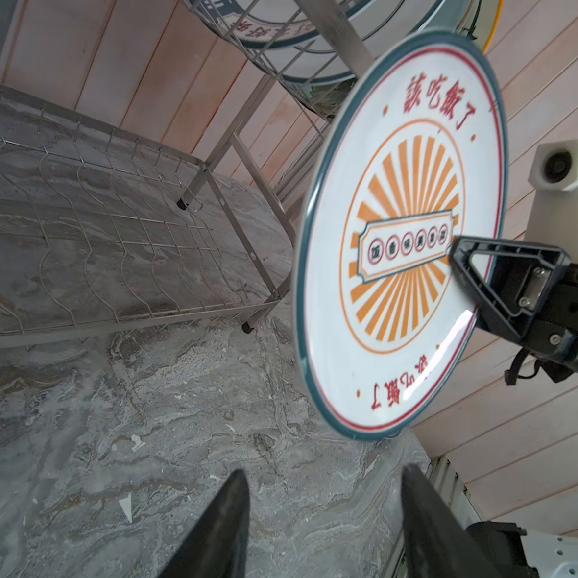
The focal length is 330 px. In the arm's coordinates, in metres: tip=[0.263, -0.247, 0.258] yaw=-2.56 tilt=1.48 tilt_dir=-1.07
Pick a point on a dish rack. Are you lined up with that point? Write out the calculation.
Dish rack: at (58, 202)
Spot straight below the gripper: below the picture
Offset right in the picture ≈ -0.200 m
Offset up in the picture ≈ 0.311 m
Picture right, in the arm's axes = (cos(yaw), sin(yaw)) = (cos(-2.56), sin(-2.56)) = (-0.836, -0.549)
Picture up, in the arm's axes = (-sin(yaw), cos(yaw)) = (0.549, -0.836)
Move = offset right × picture right + offset up × picture up = -0.200 × (-0.836, -0.549) + 0.311 × (0.549, -0.836) = (0.338, -0.150) m
Target = tip + move = (0.263, -0.247) + (0.338, -0.150) = (0.601, -0.397) m
Length of the move = √(0.338² + (-0.150)²) = 0.370 m
Lined up (within 0.02 m)? 0.370 ≥ 0.02, so no
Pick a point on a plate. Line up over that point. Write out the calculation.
Plate: at (411, 173)
Spot straight below the gripper: below the picture
Offset right in the picture ≈ -0.007 m
Offset up in the picture ≈ 0.106 m
Picture right, in the arm's axes = (cos(yaw), sin(yaw)) = (cos(-2.56), sin(-2.56)) = (-0.836, -0.549)
Picture up, in the arm's axes = (-sin(yaw), cos(yaw)) = (0.549, -0.836)
Move = offset right × picture right + offset up × picture up = -0.007 × (-0.836, -0.549) + 0.106 × (0.549, -0.836) = (0.064, -0.085) m
Target = tip + move = (0.263, -0.247) + (0.064, -0.085) = (0.327, -0.332) m
Length of the move = √(0.064² + (-0.085)²) = 0.106 m
Lined up before the move (within 0.02 m)? 0.106 ≥ 0.02, so no
